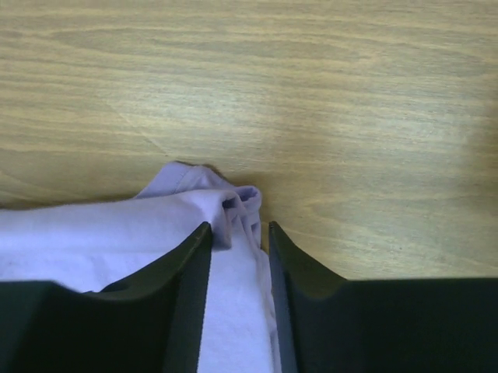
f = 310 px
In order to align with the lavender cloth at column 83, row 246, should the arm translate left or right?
Should be left.
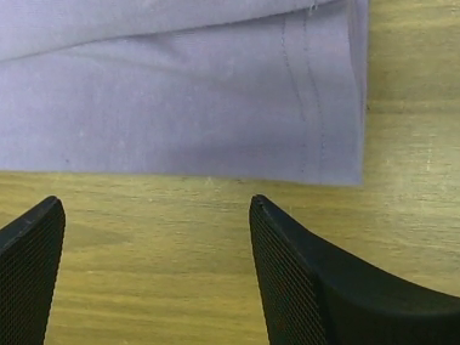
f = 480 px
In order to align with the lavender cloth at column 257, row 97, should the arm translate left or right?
Should be right.
